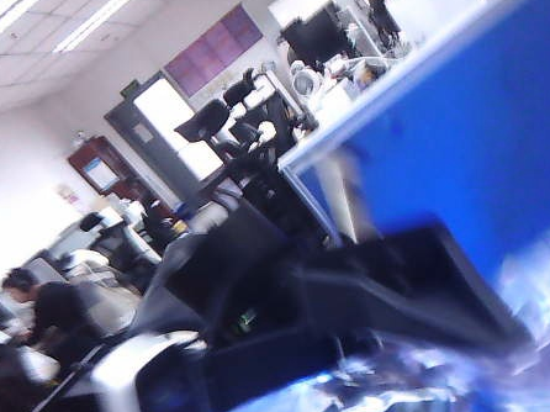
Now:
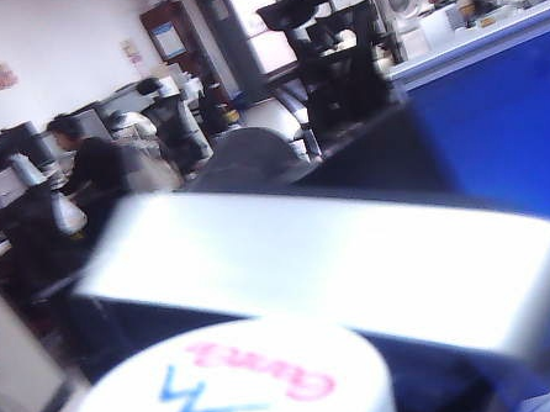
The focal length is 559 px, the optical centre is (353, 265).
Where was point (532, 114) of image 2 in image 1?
[404, 166]
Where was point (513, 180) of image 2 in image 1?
[407, 222]
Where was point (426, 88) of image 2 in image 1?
[311, 169]
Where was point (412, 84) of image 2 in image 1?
[299, 169]
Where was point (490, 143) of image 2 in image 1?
[378, 198]
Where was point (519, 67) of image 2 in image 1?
[381, 133]
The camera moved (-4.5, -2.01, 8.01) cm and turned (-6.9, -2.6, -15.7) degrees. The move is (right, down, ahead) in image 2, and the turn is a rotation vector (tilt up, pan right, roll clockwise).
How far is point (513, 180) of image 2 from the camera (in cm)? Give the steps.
Same point in image 1: (407, 222)
Lens distortion: small
With the camera's turn undone = (407, 222) rotated by (6.9, 2.6, 15.7) degrees = (453, 174)
Parallax in x = 453 - 513 = -60 px
Pixels from centre = 453 - 353 = 100 px
Depth = (focal length × move right - pixels from centre × move ahead) / parallax = (559 × (-4.5) - 100 × 8.01) / (-60) = (-2515.5 - 801) / (-60) = -3316.5 / (-60) = 55.3 cm
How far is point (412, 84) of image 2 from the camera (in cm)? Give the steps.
Same point in image 1: (299, 169)
Lens distortion: small
With the camera's turn undone = (299, 169) rotated by (6.9, 2.6, 15.7) degrees = (361, 91)
Parallax in x = 361 - 412 = -51 px
Pixels from centre = 361 - 353 = 8 px
Depth = (focal length × move right - pixels from centre × move ahead) / parallax = (559 × (-4.5) - 8 × 8.01) / (-51) = (-2515.5 - 64.08) / (-51) = -2579.58 / (-51) = 50.6 cm
